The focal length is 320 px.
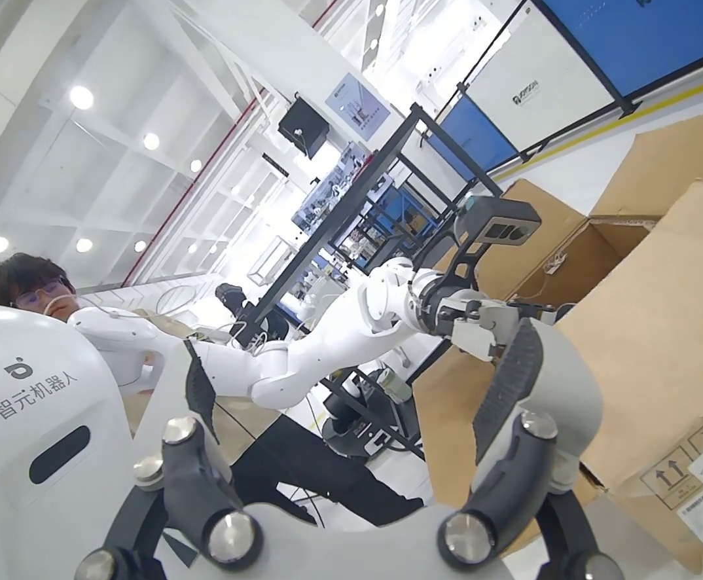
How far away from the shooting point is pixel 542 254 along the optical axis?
1.500ft

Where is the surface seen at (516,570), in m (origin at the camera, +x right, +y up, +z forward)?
(0.190, -0.327, 0.329)

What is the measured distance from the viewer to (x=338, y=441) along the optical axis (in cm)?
163.1

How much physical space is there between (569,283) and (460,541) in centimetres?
51.3

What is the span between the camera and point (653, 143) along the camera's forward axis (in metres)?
0.34

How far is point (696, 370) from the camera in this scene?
0.18 m

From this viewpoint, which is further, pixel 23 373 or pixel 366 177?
pixel 366 177

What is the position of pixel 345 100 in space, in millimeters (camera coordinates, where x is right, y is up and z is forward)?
(-85, 2138, 3631)

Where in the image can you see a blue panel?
(675, 21)

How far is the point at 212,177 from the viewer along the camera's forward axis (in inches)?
200.69

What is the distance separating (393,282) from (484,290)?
0.558ft

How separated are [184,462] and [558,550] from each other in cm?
9.0

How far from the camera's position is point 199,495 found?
2.54 inches

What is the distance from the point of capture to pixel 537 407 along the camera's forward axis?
74 millimetres

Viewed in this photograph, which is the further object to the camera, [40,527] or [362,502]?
[362,502]

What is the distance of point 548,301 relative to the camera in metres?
0.47

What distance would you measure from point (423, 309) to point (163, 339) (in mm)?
427

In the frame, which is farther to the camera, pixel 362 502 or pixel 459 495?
pixel 362 502
